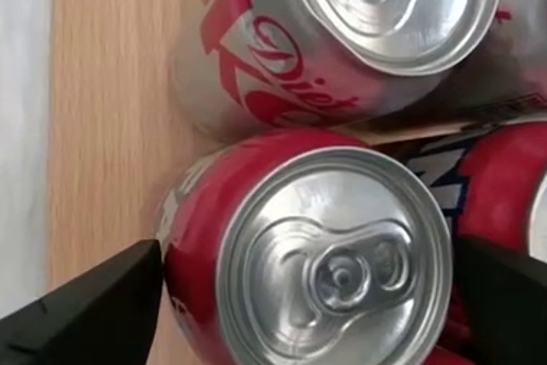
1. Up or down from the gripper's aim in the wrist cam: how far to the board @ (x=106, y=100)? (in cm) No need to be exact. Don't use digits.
Two centimetres up.
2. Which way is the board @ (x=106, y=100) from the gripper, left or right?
Left.
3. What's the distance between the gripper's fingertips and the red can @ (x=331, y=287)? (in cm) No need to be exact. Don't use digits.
Two centimetres.
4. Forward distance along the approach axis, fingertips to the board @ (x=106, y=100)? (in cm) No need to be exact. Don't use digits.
Eleven centimetres.
